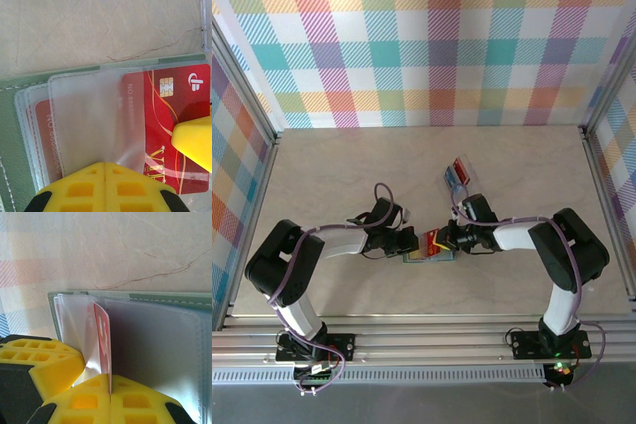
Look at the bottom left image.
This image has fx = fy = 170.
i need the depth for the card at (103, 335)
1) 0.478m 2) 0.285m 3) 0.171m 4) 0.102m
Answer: 4)
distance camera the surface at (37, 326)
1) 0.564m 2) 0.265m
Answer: 2)
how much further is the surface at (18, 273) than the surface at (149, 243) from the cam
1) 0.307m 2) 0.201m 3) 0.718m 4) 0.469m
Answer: 2)
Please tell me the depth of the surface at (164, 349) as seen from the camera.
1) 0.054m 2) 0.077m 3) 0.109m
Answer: 2)
